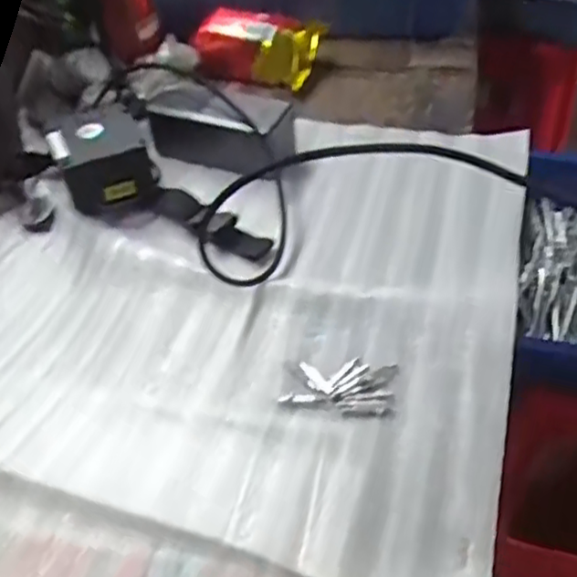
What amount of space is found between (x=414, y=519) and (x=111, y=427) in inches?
7.54

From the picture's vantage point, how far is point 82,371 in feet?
1.45

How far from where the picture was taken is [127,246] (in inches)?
20.17

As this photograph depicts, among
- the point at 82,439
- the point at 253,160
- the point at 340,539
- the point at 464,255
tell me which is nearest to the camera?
the point at 340,539

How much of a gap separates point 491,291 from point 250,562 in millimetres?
306

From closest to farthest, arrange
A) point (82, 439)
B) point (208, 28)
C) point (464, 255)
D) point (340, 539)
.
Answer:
point (340, 539) → point (82, 439) → point (464, 255) → point (208, 28)

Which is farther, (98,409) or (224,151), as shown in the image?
(224,151)

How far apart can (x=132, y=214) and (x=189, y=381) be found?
18.8cm

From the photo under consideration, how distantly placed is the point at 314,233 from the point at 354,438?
0.800 ft

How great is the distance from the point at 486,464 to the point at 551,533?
0.68 m

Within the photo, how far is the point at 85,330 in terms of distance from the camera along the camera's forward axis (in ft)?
1.53

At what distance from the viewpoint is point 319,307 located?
0.47 meters

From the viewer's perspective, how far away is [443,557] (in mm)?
352

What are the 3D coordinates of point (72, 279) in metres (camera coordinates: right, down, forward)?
(-0.165, -0.007, 0.499)

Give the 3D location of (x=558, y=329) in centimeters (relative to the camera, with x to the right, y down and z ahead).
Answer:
(24.5, 3.7, 59.5)

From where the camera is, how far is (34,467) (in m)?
0.38

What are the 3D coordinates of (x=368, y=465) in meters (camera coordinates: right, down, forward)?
(0.048, 0.106, 0.391)

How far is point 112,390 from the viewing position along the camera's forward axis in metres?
0.43

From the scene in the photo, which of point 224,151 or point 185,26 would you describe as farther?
point 185,26

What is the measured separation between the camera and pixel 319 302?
47.0 centimetres

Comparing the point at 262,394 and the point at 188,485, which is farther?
the point at 262,394

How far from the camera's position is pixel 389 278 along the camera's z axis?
23.22 inches

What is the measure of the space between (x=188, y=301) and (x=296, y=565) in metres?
0.20
